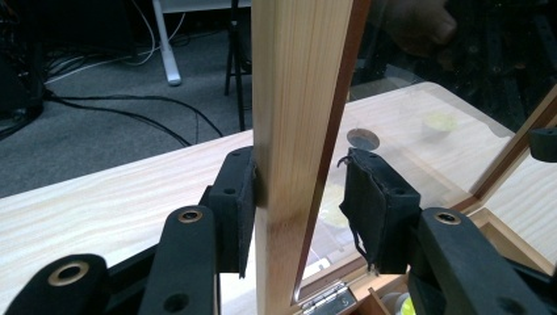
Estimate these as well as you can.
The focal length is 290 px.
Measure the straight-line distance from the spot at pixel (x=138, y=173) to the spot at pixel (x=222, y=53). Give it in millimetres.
approx. 1695 mm
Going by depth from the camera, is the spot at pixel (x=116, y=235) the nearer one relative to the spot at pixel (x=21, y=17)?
yes
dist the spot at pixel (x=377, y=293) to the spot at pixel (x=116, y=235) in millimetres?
approx. 260 mm
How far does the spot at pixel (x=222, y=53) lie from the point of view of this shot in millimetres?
approx. 1882 mm
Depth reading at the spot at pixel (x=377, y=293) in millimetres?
approx. 209 mm
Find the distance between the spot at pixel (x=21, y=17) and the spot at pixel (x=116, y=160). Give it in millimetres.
approx. 971 mm
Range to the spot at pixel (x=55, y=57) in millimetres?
approx. 1683 mm
